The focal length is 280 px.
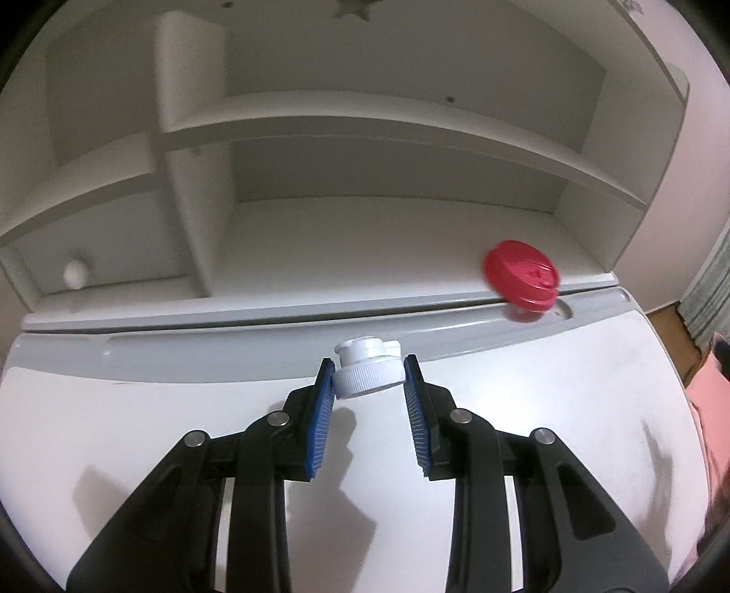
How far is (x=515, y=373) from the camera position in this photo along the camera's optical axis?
0.179m

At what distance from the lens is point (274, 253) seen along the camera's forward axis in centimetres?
23.7

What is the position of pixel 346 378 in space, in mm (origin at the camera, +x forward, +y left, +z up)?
(106, 8, -30)

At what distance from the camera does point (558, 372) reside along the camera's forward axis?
18.2 cm

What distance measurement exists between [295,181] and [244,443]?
1.070 feet

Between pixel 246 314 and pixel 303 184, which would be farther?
pixel 303 184

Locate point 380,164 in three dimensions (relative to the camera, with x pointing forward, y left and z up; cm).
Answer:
(33.1, -1.9, 17.4)

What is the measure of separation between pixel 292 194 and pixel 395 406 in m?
0.292

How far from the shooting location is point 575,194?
0.340 metres

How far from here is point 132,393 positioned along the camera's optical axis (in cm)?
12.6

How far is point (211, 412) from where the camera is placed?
5.29 inches

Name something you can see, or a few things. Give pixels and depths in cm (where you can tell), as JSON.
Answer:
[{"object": "white desk", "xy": [563, 387], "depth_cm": 17.2}, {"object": "red cup lid", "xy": [523, 276], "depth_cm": 22.3}, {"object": "white ribbed bottle cap", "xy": [367, 374], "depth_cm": 10.4}, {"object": "small white knob", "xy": [73, 273]}, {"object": "grey groove", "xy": [228, 347], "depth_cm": 16.7}, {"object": "lowest shelf", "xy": [365, 256], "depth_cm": 25.1}]

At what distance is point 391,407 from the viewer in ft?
0.508

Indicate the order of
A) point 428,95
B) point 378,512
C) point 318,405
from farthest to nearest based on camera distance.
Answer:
point 428,95 → point 378,512 → point 318,405

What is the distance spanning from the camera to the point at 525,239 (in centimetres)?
32.5

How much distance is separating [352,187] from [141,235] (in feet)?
0.847

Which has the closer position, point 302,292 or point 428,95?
point 302,292

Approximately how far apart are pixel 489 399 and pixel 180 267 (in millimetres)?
260
